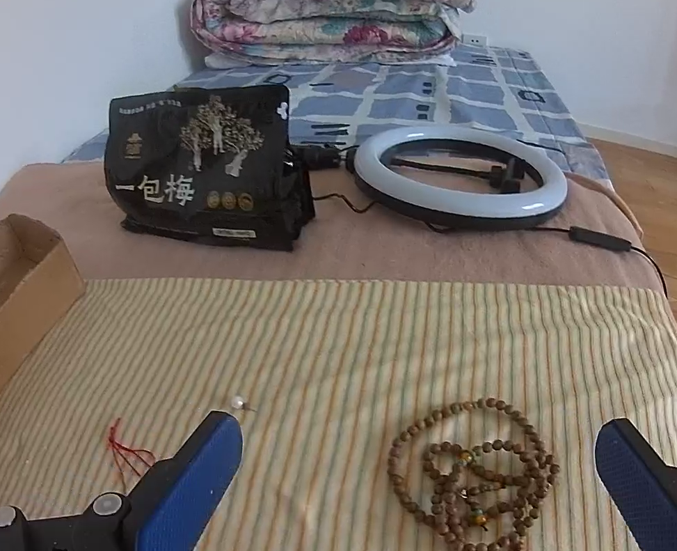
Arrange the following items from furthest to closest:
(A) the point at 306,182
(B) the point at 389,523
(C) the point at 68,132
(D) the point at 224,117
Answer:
(C) the point at 68,132 > (A) the point at 306,182 > (D) the point at 224,117 > (B) the point at 389,523

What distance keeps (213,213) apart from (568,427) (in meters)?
0.35

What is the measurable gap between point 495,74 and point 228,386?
1.03 m

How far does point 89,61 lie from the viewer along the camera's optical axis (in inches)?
29.48

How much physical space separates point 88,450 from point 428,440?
9.49 inches

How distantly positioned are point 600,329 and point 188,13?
4.229 ft

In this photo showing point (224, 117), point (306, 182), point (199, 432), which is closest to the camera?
point (199, 432)

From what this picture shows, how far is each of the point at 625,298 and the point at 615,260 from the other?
6.6 centimetres

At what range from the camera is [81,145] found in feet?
2.60

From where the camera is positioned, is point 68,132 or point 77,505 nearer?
point 77,505

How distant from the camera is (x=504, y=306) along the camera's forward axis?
0.33 meters

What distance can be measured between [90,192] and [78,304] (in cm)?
26.2

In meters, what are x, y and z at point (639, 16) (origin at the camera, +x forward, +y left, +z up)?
(1.038, -1.012, 0.959)

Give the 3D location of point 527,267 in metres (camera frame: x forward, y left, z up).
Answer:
(0.365, -0.171, 0.008)

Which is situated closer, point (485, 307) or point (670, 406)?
point (670, 406)

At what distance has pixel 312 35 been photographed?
39.38 inches

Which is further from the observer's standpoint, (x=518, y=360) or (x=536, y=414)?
(x=518, y=360)

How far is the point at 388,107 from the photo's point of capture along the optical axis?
75.1 centimetres

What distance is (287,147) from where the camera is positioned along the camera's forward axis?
1.184 ft

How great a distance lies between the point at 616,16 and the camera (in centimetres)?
107.3

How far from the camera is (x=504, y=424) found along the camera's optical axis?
24.8cm

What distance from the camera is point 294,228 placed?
408mm

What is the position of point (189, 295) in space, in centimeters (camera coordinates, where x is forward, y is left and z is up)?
(36.6, 13.3, -1.7)
